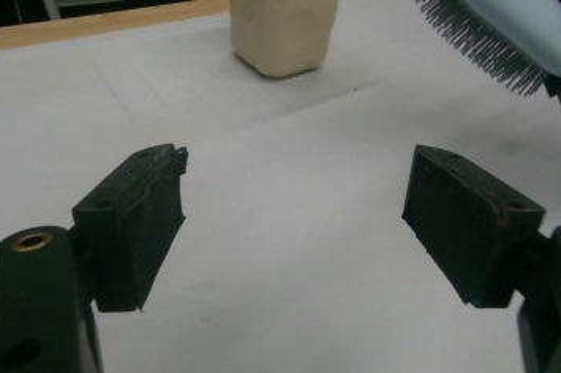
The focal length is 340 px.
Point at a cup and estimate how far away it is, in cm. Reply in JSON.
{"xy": [285, 35], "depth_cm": 29.7}
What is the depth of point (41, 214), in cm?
20.5
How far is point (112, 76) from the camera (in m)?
0.310
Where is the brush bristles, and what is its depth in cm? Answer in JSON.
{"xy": [485, 48], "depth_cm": 22.6}
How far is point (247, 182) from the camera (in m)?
0.240
